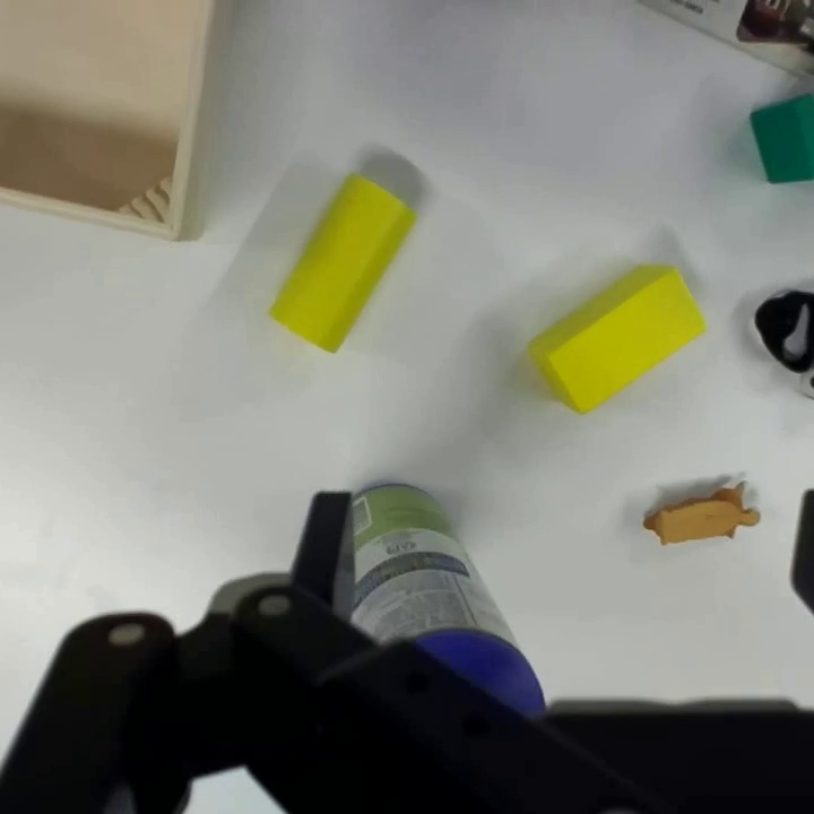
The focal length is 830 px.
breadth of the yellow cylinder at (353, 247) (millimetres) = 28
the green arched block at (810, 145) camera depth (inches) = 11.9
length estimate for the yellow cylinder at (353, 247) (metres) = 0.058
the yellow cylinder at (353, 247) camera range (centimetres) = 28.8
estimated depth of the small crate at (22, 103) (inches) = 11.2
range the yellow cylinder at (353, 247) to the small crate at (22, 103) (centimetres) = 12.4
